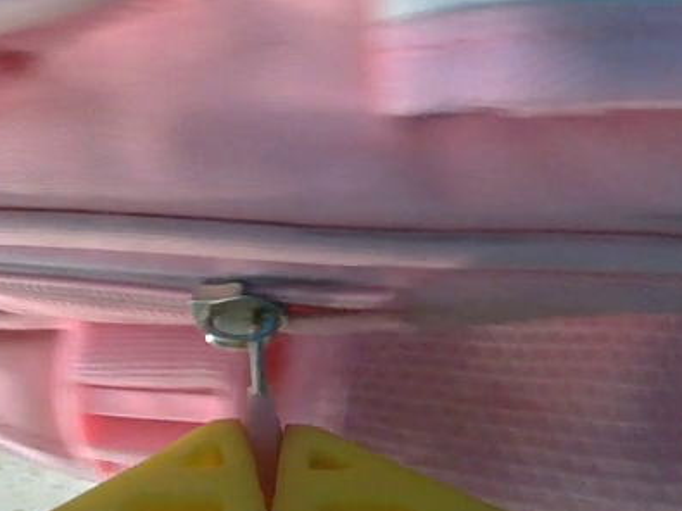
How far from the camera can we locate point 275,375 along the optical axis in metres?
0.10

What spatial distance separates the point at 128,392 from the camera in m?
0.11

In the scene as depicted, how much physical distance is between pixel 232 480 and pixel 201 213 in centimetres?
3.7

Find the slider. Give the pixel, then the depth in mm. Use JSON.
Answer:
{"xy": [235, 315], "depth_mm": 99}

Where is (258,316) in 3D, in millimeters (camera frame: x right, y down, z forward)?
(-12, 9, 99)

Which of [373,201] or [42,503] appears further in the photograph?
[42,503]

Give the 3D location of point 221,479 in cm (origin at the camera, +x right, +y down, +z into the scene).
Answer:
(-1.3, 2.5, 7.6)

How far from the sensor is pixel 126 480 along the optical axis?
0.07 metres

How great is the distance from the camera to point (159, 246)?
9.8 centimetres

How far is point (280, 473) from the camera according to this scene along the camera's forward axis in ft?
0.26

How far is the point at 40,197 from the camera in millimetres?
99

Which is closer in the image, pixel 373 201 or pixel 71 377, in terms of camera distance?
pixel 373 201

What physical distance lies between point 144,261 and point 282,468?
0.04m

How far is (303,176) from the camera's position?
0.09 metres

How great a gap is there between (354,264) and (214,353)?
31 mm

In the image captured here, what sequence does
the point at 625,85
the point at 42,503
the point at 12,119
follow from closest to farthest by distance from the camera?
the point at 625,85 < the point at 12,119 < the point at 42,503

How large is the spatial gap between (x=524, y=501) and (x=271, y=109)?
6.7 cm

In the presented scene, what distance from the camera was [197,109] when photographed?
9.1cm
